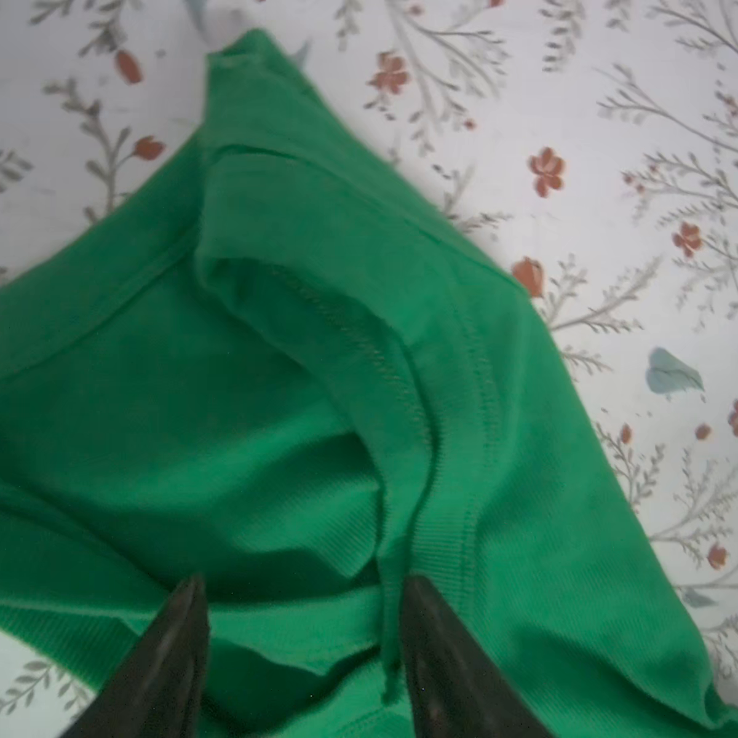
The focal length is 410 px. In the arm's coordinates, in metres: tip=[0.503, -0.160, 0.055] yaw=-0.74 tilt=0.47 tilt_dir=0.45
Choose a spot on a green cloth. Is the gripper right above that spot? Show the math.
Green cloth: at (265, 395)
Where the gripper would land: (283, 530)
Error right in the image ≈ -0.005 m
Error up in the image ≈ 0.041 m
Image right, in the arm's axes = (cos(yaw), sin(yaw)) = (cos(-0.74), sin(-0.74)) = (0.738, -0.674)
Image up, in the arm's axes = (-sin(yaw), cos(yaw)) = (0.674, 0.738)
Move = error right × image right + error up × image up = -0.005 × (0.738, -0.674) + 0.041 × (0.674, 0.738) = (0.024, 0.034) m
Target = tip + move = (0.503, -0.160) + (0.024, 0.034) = (0.527, -0.126) m
Distance to move = √(0.024² + 0.034²) = 0.042 m
Lined up (within 0.02 m)? 0.042 ≥ 0.02, so no
